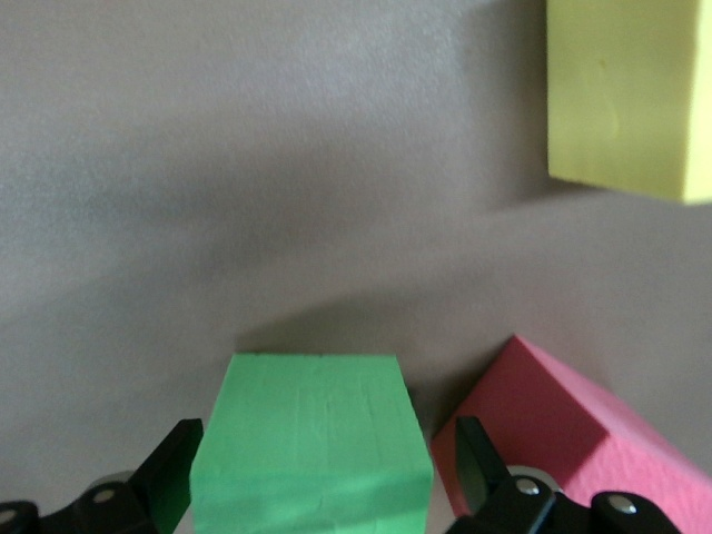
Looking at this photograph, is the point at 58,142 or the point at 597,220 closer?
the point at 58,142

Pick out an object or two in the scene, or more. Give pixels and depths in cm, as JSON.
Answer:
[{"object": "green block", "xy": [313, 423], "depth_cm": 12.4}, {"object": "red block", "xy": [555, 428], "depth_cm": 12.8}]

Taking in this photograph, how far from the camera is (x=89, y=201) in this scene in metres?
0.136

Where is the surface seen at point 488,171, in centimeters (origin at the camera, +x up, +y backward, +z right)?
(3.2, -14.4, 4.4)

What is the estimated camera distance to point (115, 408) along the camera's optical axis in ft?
0.525

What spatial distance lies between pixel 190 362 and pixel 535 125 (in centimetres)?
14.5

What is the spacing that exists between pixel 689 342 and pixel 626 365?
0.026 m

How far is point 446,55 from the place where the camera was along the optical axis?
13.1 centimetres

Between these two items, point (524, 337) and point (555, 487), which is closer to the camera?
point (555, 487)

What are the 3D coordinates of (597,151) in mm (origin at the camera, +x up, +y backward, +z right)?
(32, -118, 66)

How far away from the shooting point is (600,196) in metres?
0.150

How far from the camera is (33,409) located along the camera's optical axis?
15.8cm

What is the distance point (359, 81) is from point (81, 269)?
0.361ft

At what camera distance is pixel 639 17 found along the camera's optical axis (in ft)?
0.317

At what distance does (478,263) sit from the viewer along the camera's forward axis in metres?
0.154

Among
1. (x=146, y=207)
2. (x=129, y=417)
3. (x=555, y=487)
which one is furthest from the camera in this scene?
(x=129, y=417)

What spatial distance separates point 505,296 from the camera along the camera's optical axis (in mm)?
159

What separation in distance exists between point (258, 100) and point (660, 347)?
0.178m
